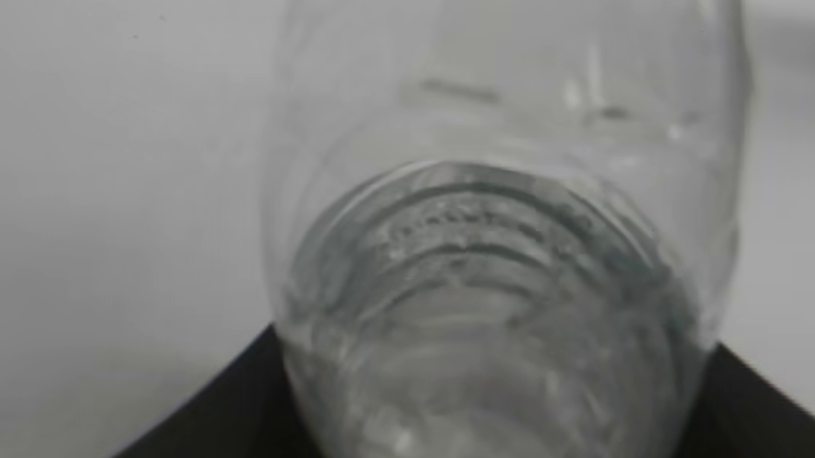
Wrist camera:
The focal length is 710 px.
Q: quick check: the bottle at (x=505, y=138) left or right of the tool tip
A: Easy: right.
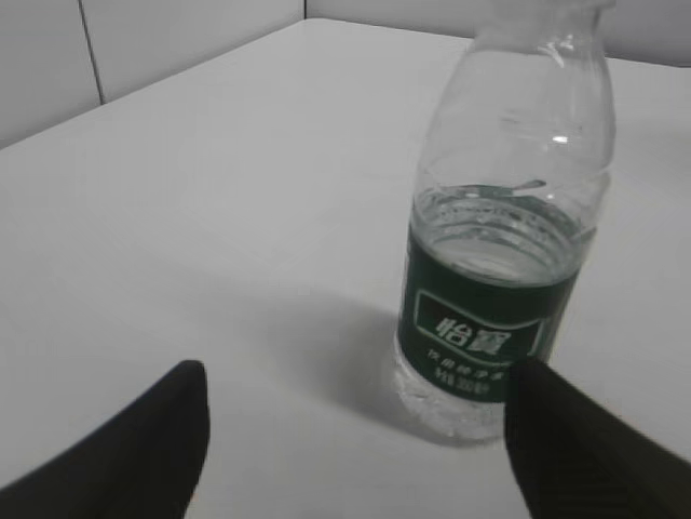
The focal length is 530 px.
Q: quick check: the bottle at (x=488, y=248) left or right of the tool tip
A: Easy: right.
